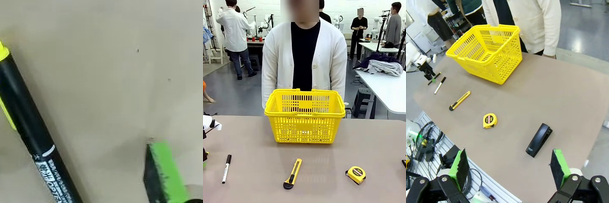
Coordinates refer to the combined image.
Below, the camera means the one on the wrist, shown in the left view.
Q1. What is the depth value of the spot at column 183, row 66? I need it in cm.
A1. approx. 14.7 cm

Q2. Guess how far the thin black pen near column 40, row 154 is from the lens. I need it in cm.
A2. approx. 14.7 cm

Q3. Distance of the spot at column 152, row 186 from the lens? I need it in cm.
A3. approx. 13.6 cm

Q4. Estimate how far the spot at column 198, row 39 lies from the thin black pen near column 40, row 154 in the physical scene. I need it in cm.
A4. approx. 7.6 cm

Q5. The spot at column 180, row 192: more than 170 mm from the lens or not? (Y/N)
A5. N

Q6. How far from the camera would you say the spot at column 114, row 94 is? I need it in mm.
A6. approx. 149 mm

